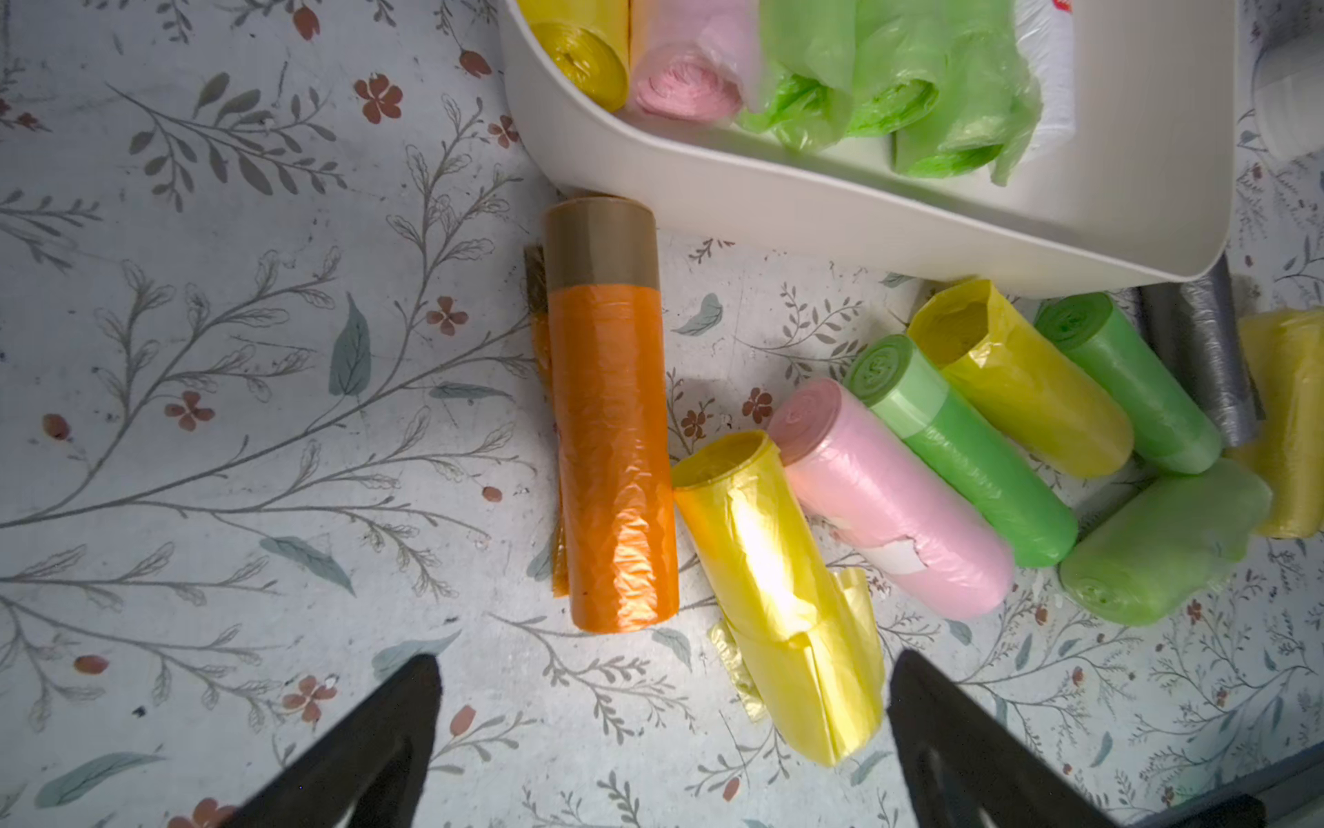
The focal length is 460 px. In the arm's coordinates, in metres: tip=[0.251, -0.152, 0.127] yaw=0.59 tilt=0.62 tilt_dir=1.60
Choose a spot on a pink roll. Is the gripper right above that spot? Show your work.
Pink roll: at (889, 501)
Spot straight below the gripper: (587, 574)
Gap right in the picture ≈ 0.127 m
Gap up in the picture ≈ 0.019 m
Picture right, in the arm's axes = (cos(yaw), sin(yaw)) = (cos(0.59), sin(0.59)) = (0.831, 0.556)
Picture up, in the arm's axes = (-sin(yaw), cos(yaw)) = (-0.556, 0.831)
Move = gap right * picture right + gap up * picture up = 0.127 * (0.831, 0.556) + 0.019 * (-0.556, 0.831) = (0.095, 0.086) m
Goal = tip + move = (0.251, -0.152) + (0.095, 0.086) = (0.346, -0.066) m
Length of the move = sqrt(0.095^2 + 0.086^2) = 0.128 m
Lined up (within 0.02 m)? 0.128 >= 0.02, so no
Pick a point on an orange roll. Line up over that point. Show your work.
Orange roll: at (612, 444)
Spot straight below the gripper: (587, 574)
Gap right in the picture ≈ 0.008 m
Gap up in the picture ≈ 0.043 m
Picture right, in the arm's axes = (cos(yaw), sin(yaw)) = (cos(0.59), sin(0.59)) = (0.831, 0.556)
Picture up, in the arm's axes = (-sin(yaw), cos(yaw)) = (-0.556, 0.831)
Move = gap right * picture right + gap up * picture up = 0.008 * (0.831, 0.556) + 0.043 * (-0.556, 0.831) = (-0.017, 0.040) m
Goal = tip + move = (0.251, -0.152) + (-0.017, 0.040) = (0.234, -0.112) m
Length of the move = sqrt((-0.017)^2 + 0.040^2) = 0.043 m
Lined up before moving (within 0.02 m)? 0.043 >= 0.02, so no
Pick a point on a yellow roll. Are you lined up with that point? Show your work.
Yellow roll: at (774, 575)
Spot straight below the gripper: (587, 574)
Gap right in the picture ≈ 0.069 m
Gap up in the picture ≈ -0.004 m
Picture right, in the arm's axes = (cos(yaw), sin(yaw)) = (cos(0.59), sin(0.59)) = (0.831, 0.556)
Picture up, in the arm's axes = (-sin(yaw), cos(yaw)) = (-0.556, 0.831)
Move = gap right * picture right + gap up * picture up = 0.069 * (0.831, 0.556) + (-0.004) * (-0.556, 0.831) = (0.060, 0.035) m
Goal = tip + move = (0.251, -0.152) + (0.060, 0.035) = (0.311, -0.117) m
Length of the move = sqrt(0.060^2 + 0.035^2) = 0.069 m
Lined up (within 0.02 m)? 0.069 >= 0.02, so no
